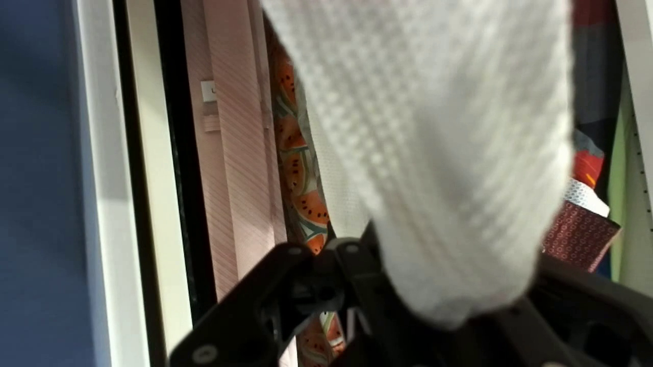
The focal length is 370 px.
1. Can you tell how far the surface at x=604, y=149 is from the camera?
approximately 538 millimeters
2. Could you figure out which of the surface at x=632, y=108 and the surface at x=229, y=245 is farther away?
the surface at x=632, y=108
3. Which is the far one, the surface at x=205, y=181 or the surface at x=585, y=91?
the surface at x=585, y=91
4. Give me the range from the camera to the surface at x=220, y=261.
approximately 288 millimeters
5. Find the distance between the surface at x=256, y=228 and the camera.
approximately 285 millimeters
